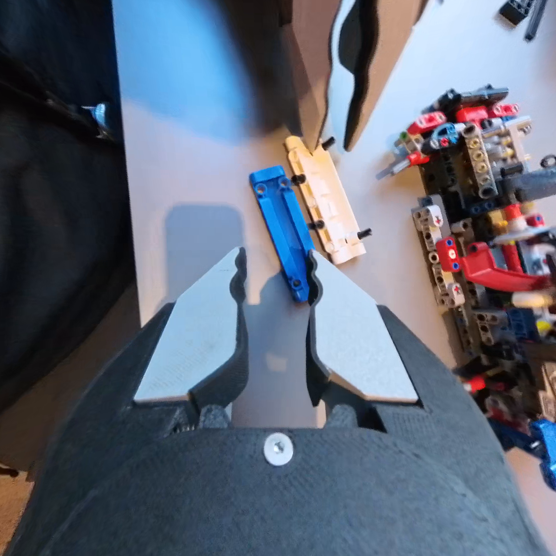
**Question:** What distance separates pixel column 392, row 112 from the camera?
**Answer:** 19.1 cm

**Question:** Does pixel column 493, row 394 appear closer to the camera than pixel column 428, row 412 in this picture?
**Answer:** No

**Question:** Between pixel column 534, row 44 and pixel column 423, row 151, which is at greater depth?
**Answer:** Pixel column 534, row 44

